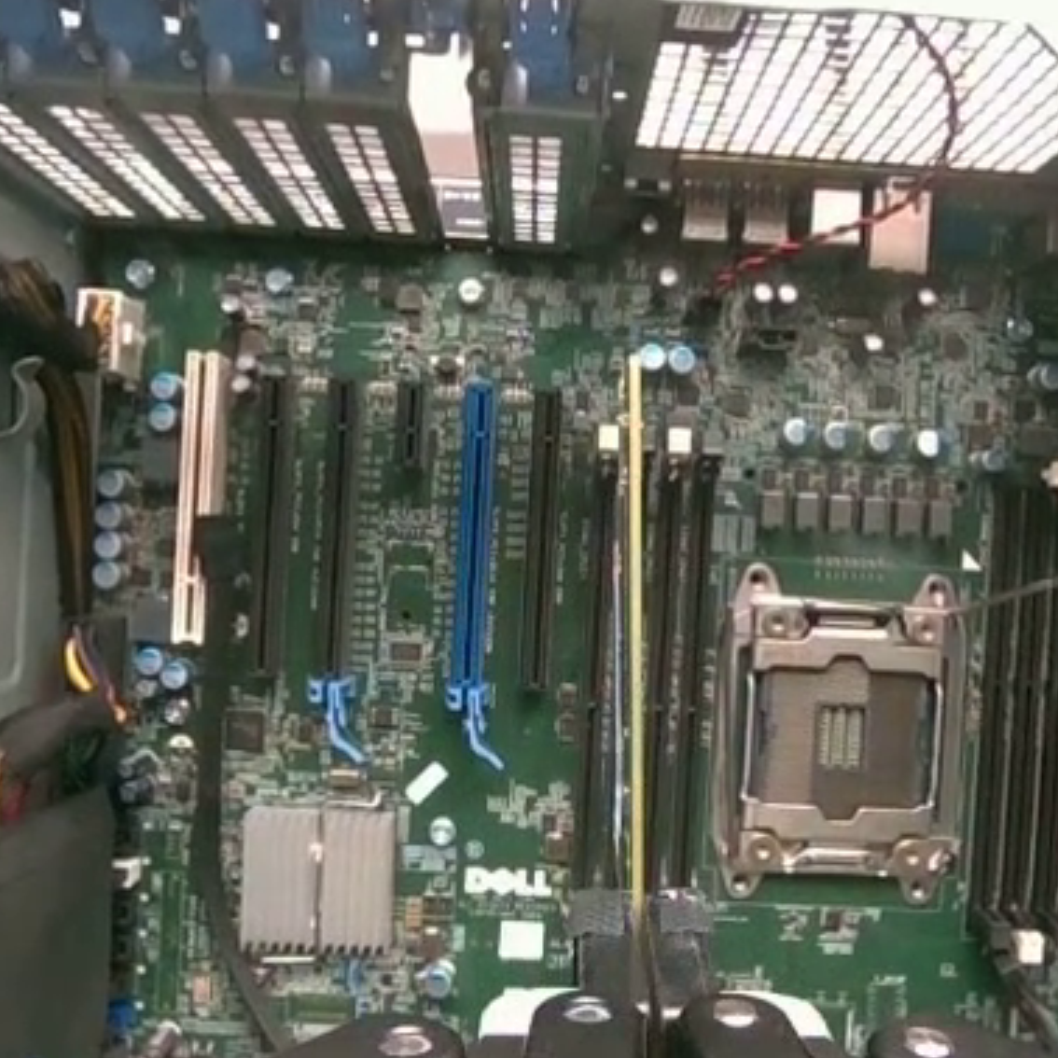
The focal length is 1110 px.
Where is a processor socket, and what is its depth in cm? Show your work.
Pixel: (838, 692)
Edge pixels: (833, 875), (842, 603)
Size in the image = sqrt((842 - 833)^2 + (875 - 603)^2) = 272 px
True size ≈ 8.3 cm
Distance = focal length * true size / size in the image = 1110 * 8.3 / 272 = 33.9 cm
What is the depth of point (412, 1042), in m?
0.100
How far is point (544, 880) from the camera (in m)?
0.339
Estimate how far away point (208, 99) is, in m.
0.230
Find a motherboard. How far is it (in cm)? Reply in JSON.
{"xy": [664, 572], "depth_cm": 33.8}
